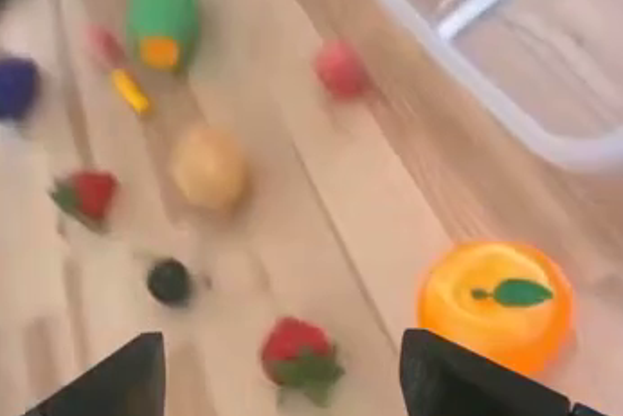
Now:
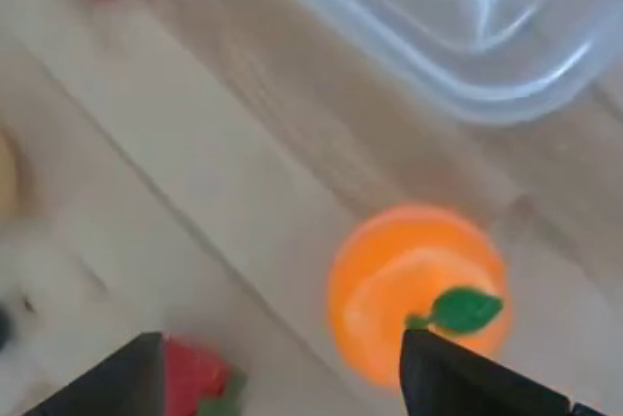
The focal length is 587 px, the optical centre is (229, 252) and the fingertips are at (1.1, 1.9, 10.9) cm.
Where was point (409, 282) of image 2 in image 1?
[481, 266]
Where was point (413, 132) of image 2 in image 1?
[527, 213]
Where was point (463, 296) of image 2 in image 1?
[522, 283]
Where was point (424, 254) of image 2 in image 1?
[496, 249]
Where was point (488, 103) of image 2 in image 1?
[565, 145]
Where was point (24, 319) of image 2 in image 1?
[203, 292]
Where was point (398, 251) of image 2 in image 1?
[481, 245]
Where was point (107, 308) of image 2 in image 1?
[264, 296]
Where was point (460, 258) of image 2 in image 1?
[526, 259]
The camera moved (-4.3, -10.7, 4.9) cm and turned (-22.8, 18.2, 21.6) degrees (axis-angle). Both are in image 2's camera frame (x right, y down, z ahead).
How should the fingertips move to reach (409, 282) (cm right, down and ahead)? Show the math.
Match in image 1: (481, 266)
Lens distortion: small
With the camera's turn undone = (481, 266) rotated by (22.8, -18.2, -21.6) degrees = (239, -30)
Disparity in y = -30 - 282 = -312 px
Pixels from centre = -30 - 252 = -282 px
Depth = (focal length * move down - pixels from centre * move ahead) / disparity = (587 * (-10.7) - (-282) * 4.9) / (-312) = (-6280.9 - (-1381.8)) / (-312) = -4899.1 / (-312) = 15.7 cm
Right of the camera = (x - centre x) * depth / focal length = (409 - 229) * 15.7 / 587 = 4.8 cm
Down from the camera = (y - centre y) * depth / focal length = (282 - 252) * 15.7 / 587 = 0.8 cm
Offset = (right, down, depth) - fingertips = (4.8, 0.8, 15.7) - (1.1, 1.9, 10.9) = (3.7, -1.1, 4.8) cm
Between the fingers? no
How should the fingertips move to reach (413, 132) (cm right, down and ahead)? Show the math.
Match in image 1: (527, 213)
Lens distortion: small
With the camera's turn undone = (527, 213) rotated by (22.8, -18.2, -21.6) degrees = (265, -103)
Disparity in y = -103 - 132 = -235 px
Pixels from centre = -103 - 252 = -355 px
Depth = (focal length * move down - pixels from centre * move ahead) / disparity = (587 * (-10.7) - (-355) * 4.9) / (-235) = (-6280.9 - (-1739.5)) / (-235) = -4541.4 / (-235) = 19.3 cm
Right of the camera = (x - centre x) * depth / focal length = (413 - 229) * 19.3 / 587 = 6.0 cm
Down from the camera = (y - centre y) * depth / focal length = (132 - 252) * 19.3 / 587 = -3.9 cm
Offset = (right, down, depth) - fingertips = (6.0, -3.9, 19.3) - (1.1, 1.9, 10.9) = (4.9, -5.8, 8.4) cm
Between the fingers? no
